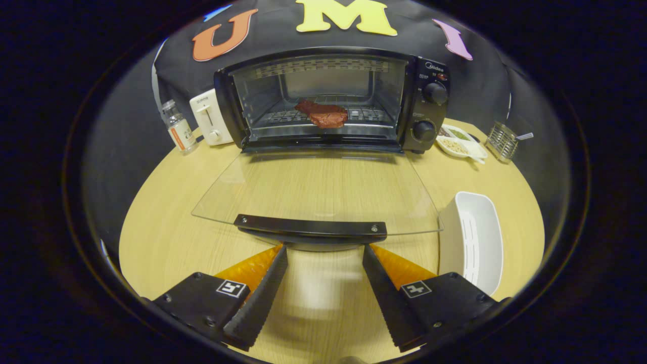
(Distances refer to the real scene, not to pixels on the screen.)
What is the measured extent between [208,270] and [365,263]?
17.2cm

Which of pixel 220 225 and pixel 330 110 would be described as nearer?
pixel 220 225

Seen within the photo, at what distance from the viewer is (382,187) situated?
207 millimetres

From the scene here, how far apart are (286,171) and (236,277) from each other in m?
0.19

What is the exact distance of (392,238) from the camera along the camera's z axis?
0.15 m

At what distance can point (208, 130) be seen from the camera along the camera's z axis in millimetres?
271

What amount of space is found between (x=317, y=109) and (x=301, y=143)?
0.07 m

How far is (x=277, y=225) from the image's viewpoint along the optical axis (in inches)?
5.00

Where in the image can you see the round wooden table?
(167,227)

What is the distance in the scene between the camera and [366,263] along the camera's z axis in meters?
0.12

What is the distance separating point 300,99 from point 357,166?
29.1 cm

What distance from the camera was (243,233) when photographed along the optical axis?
162mm

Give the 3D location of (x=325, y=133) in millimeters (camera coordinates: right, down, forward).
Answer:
(-5, -93, 245)

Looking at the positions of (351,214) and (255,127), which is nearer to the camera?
(351,214)

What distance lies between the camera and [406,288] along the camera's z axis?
6.2cm

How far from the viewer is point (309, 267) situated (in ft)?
0.43

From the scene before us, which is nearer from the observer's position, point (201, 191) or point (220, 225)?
point (220, 225)

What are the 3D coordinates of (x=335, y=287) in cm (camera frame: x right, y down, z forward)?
(0.6, 10.3, 11.4)
